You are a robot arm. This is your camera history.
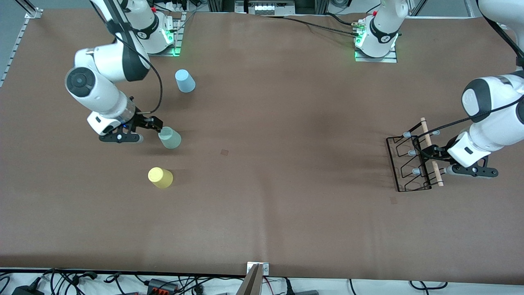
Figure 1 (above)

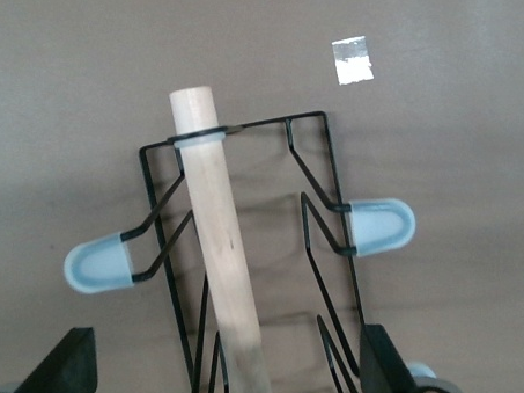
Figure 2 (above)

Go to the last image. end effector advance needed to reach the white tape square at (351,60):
16cm
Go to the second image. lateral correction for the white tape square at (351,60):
Right
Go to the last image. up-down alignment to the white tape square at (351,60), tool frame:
Up: 12cm
